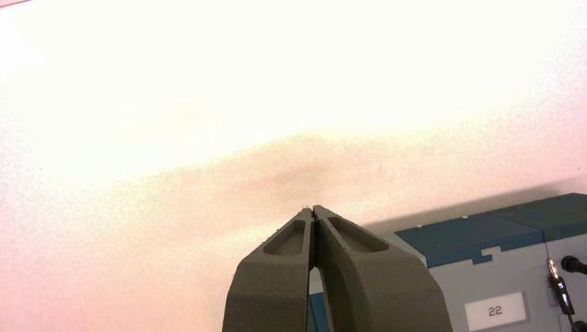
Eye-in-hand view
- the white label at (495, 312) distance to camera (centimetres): 26
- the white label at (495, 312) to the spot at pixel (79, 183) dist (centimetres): 43
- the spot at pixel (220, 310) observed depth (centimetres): 33
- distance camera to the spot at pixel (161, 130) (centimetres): 33
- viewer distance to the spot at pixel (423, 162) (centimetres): 33
